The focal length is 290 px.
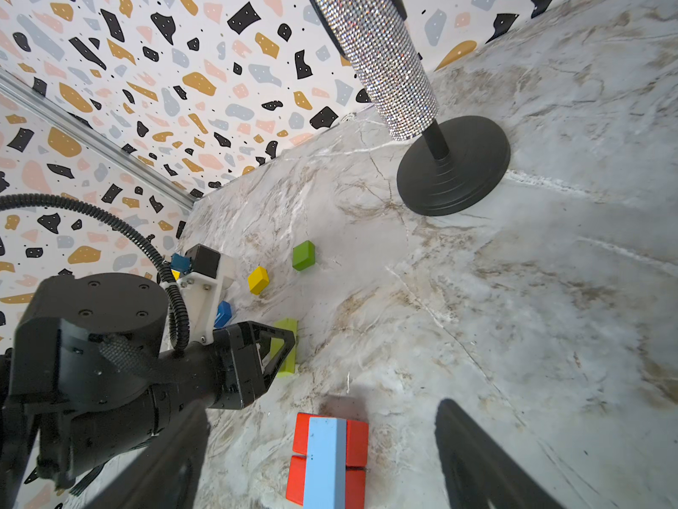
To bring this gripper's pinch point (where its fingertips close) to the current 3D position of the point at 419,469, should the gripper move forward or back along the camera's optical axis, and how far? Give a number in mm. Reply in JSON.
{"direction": "forward", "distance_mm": 124}

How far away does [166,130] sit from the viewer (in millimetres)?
634

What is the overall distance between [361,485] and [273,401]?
5.30 inches

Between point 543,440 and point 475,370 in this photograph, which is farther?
point 475,370

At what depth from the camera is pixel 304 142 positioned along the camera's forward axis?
0.554m

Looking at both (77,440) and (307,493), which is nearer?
(77,440)

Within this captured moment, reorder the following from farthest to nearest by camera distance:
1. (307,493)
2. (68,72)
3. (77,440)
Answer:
(68,72)
(307,493)
(77,440)

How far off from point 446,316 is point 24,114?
92.1cm

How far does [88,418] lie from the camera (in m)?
0.172

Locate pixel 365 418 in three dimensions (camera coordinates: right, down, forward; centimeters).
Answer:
(2.2, 13.7, 25.7)

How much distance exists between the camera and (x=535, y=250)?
0.779 ft

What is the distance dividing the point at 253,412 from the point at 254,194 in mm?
399

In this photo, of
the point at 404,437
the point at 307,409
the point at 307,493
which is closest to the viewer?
the point at 307,493

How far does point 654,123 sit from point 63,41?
82.6 centimetres

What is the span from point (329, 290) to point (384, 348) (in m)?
0.103

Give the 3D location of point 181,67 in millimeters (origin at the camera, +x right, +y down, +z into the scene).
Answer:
(-289, -320, 503)

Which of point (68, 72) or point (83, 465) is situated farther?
point (68, 72)

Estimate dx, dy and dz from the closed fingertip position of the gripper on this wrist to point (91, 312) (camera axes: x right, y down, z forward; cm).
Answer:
(-13.3, -1.9, 5.8)

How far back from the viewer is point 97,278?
17.3cm

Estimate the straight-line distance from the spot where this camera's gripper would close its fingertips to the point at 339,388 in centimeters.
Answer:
20.4

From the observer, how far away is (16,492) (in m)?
0.153

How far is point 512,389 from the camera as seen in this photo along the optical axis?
207 mm

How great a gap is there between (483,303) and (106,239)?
0.836 m

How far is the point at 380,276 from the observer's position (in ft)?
1.030

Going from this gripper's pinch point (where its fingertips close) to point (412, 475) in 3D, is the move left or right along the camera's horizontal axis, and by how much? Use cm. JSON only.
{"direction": "right", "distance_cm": 6.2}

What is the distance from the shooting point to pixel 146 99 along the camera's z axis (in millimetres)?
569

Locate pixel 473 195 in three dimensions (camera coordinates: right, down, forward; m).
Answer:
(0.127, -0.052, 0.280)
